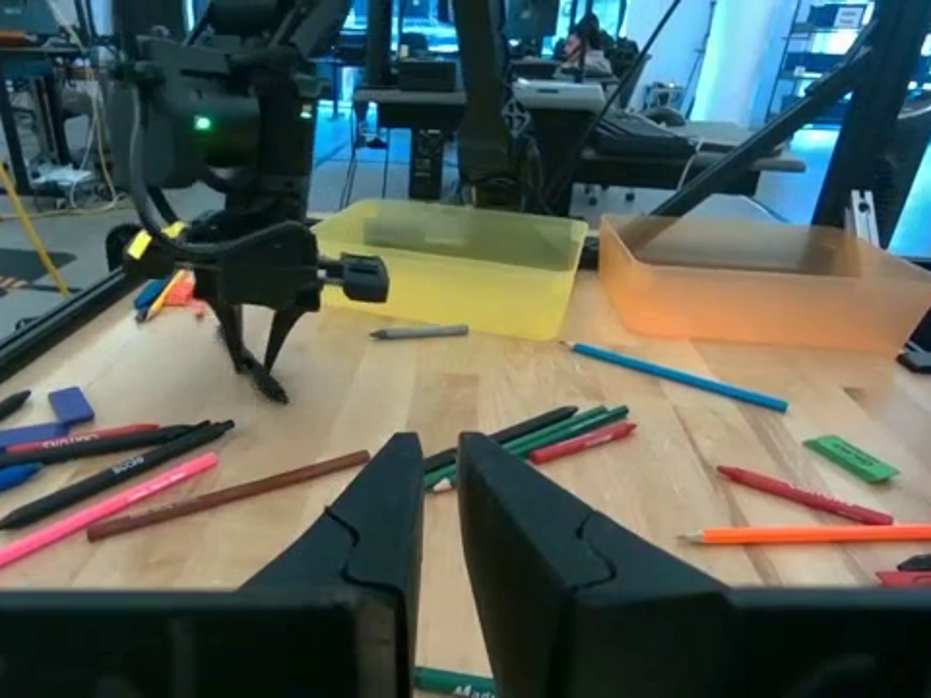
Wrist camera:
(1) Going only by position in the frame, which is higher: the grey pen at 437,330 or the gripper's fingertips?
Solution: The grey pen at 437,330 is higher in the frame.
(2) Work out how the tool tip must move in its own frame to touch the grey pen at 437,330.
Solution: In the tool frame, the offset from the fingertips to the grey pen at 437,330 is 3.6 centimetres to the right, 11.2 centimetres down and 43.2 centimetres forward.
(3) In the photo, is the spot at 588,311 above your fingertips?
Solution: Yes.
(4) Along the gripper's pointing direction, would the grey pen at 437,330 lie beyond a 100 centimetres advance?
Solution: No
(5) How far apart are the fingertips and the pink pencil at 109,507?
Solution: Distance is 28.6 centimetres.
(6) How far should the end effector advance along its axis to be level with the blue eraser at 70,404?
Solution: Something like 29.2 centimetres.
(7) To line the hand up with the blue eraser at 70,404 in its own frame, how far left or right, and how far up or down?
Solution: Move 22.4 centimetres to the left and 12.1 centimetres down.
